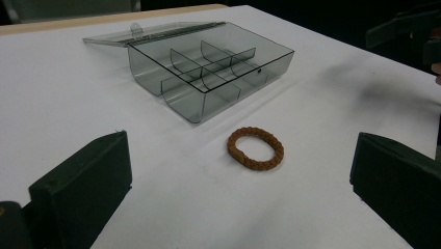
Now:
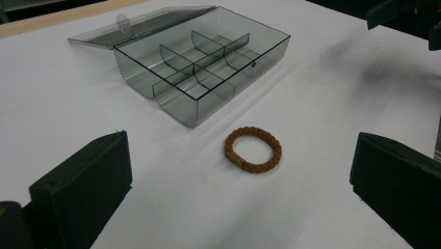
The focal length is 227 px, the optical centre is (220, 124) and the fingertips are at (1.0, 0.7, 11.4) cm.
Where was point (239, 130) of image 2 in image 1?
[242, 129]
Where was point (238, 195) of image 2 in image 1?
[239, 189]
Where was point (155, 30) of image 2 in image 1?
[168, 34]
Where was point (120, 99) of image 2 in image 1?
[127, 94]
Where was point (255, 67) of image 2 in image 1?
[260, 76]
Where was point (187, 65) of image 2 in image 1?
[196, 68]
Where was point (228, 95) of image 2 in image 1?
[233, 99]
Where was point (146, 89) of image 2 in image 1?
[154, 87]
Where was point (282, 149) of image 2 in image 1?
[284, 151]
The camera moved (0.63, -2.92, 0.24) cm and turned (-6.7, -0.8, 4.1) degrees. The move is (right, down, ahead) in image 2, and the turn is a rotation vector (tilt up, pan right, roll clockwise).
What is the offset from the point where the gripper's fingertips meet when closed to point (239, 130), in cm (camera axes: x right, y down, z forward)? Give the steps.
In image 1: (242, 129)
Lens distortion: small
With the camera's turn undone = (242, 129) rotated by (6.7, 0.8, -4.1) degrees = (245, 101)
Parallax in y = 101 - 130 = -29 px
Pixels from centre = 101 - 124 = -23 px
Depth = (focal length × move down - pixels from centre × move ahead) / parallax = (227 × (-2.92) - (-23) × 0.24) / (-29) = (-662.84 - (-5.52)) / (-29) = -657.32 / (-29) = 22.7 cm
Right of the camera = (x - centre x) × depth / focal length = (239 - 220) × 22.7 / 227 = 1.9 cm
Down from the camera = (y - centre y) × depth / focal length = (130 - 124) × 22.7 / 227 = 0.6 cm
From the fingertips = (right, down, depth) - fingertips = (1.9, 0.6, 22.7) - (1.0, 0.7, 11.4) = (0.9, -0.1, 11.3) cm
Would the fingertips close on that exact spot? no
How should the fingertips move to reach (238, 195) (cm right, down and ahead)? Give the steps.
In image 1: (239, 189)
Lens distortion: small
With the camera's turn undone = (239, 189) rotated by (6.7, 0.8, -4.1) degrees = (245, 160)
Parallax in y = 160 - 195 = -35 px
Pixels from centre = 160 - 124 = 36 px
Depth = (focal length × move down - pixels from centre × move ahead) / parallax = (227 × (-2.92) - 36 × 0.24) / (-35) = (-662.84 - 8.64) / (-35) = -671.48 / (-35) = 19.2 cm
Right of the camera = (x - centre x) × depth / focal length = (238 - 220) × 19.2 / 227 = 1.5 cm
Down from the camera = (y - centre y) × depth / focal length = (195 - 124) × 19.2 / 227 = 6.0 cm
From the fingertips = (right, down, depth) - fingertips = (1.5, 6.0, 19.2) - (1.0, 0.7, 11.4) = (0.5, 5.3, 7.8) cm
Would the fingertips close on that exact spot? no
